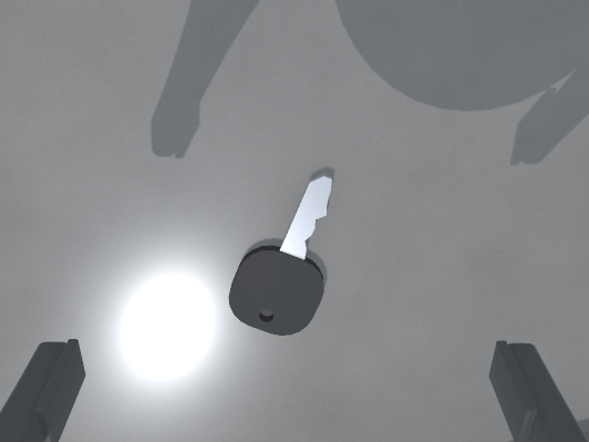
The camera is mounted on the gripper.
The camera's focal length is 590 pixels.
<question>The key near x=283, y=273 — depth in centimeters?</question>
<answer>From the viewpoint of this photo, the key near x=283, y=273 is 16.0 cm away.</answer>
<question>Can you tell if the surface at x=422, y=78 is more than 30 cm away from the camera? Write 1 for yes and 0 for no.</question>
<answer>0</answer>
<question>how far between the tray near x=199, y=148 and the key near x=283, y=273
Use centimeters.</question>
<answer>The distance separating the tray near x=199, y=148 and the key near x=283, y=273 is roughly 4.0 cm.</answer>
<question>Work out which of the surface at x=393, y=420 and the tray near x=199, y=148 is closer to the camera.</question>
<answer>Of the surface at x=393, y=420 and the tray near x=199, y=148, the camera is closer to the tray near x=199, y=148.</answer>
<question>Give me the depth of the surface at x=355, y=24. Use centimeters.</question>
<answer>The distance from the camera to the surface at x=355, y=24 is 14.0 cm.</answer>
